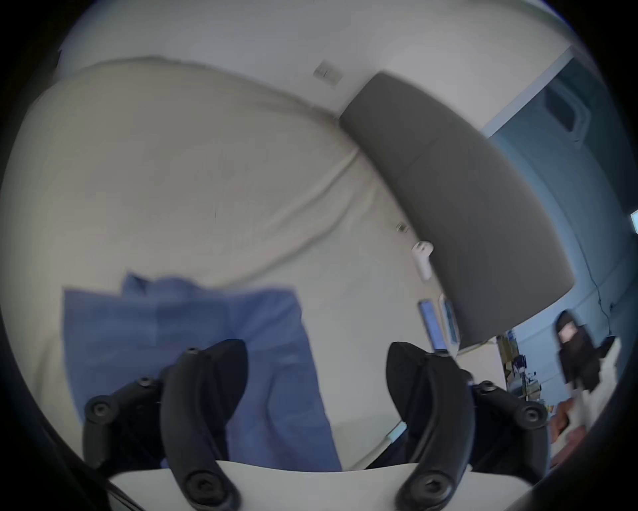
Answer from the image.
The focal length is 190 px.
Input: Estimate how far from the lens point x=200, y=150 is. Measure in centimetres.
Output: From where the picture was taken, point x=200, y=150 is about 26.6 cm away.
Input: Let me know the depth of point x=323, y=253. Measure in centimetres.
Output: Point x=323, y=253 sits 33.7 cm from the camera.
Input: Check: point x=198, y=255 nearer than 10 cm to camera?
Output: no
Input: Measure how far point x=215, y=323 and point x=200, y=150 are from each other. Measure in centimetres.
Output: The distance separating point x=215, y=323 and point x=200, y=150 is roughly 30.1 cm.
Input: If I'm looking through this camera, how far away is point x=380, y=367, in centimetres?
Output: Point x=380, y=367 sits 28.4 cm from the camera.
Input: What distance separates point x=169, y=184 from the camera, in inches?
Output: From where the picture was taken, point x=169, y=184 is about 8.0 in away.
